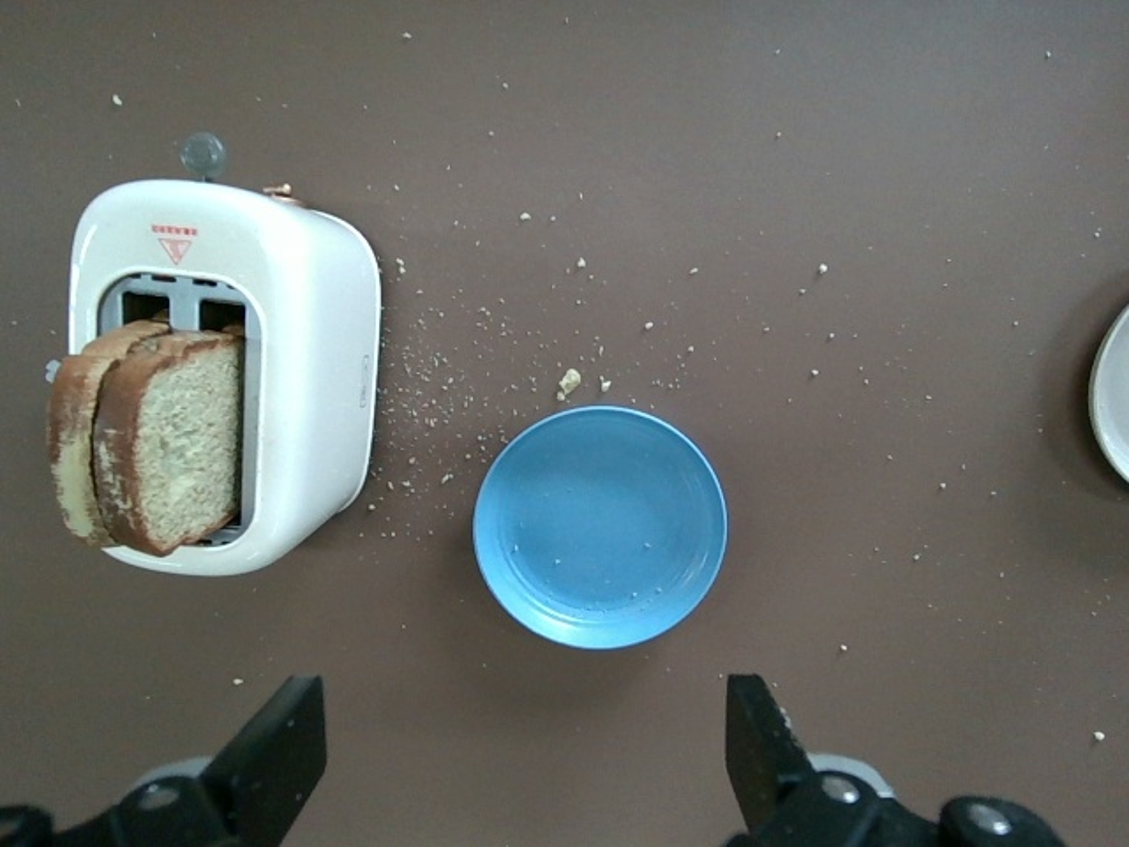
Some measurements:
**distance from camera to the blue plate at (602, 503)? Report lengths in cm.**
55.1

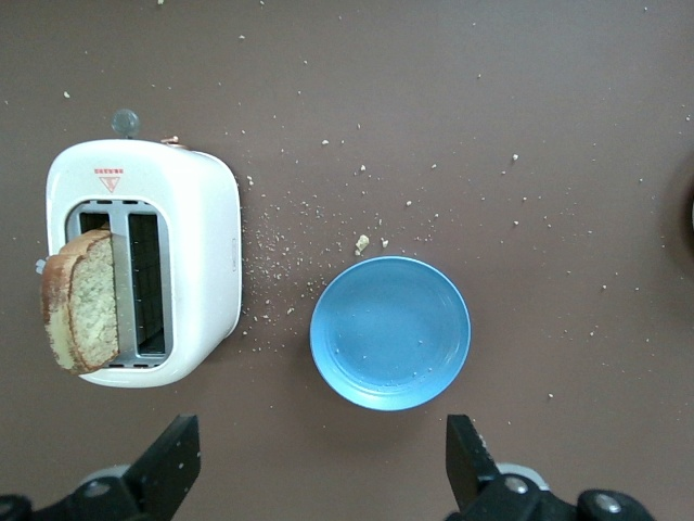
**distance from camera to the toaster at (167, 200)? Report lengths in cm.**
35.3

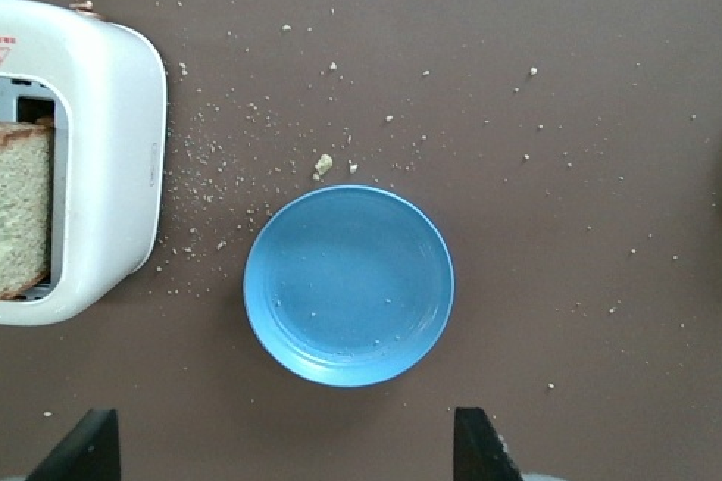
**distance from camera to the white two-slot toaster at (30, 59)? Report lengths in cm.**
36.3

